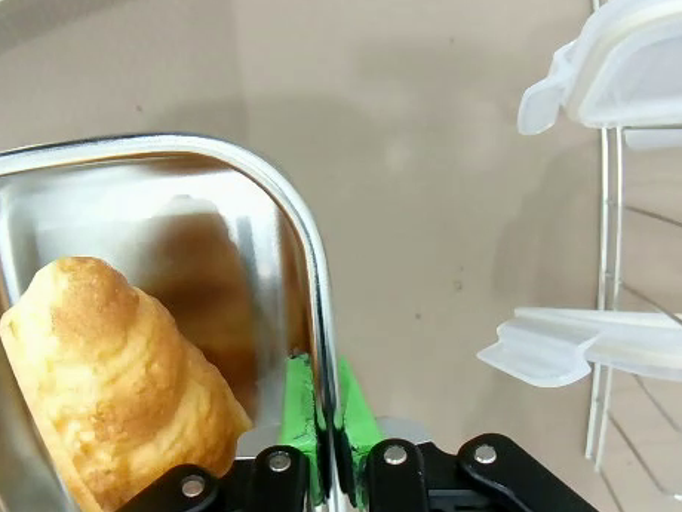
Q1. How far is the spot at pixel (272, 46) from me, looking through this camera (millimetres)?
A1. The spot at pixel (272, 46) sits about 265 millimetres away.

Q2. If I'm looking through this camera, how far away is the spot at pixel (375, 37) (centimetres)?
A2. 25.4 centimetres.

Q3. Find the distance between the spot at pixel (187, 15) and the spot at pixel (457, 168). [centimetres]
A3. Close to 16.9 centimetres.

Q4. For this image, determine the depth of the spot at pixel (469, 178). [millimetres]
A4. Its depth is about 256 millimetres.

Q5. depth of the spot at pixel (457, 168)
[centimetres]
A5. The camera is 25.6 centimetres from the spot at pixel (457, 168).

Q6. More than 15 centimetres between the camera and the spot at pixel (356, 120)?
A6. Yes.

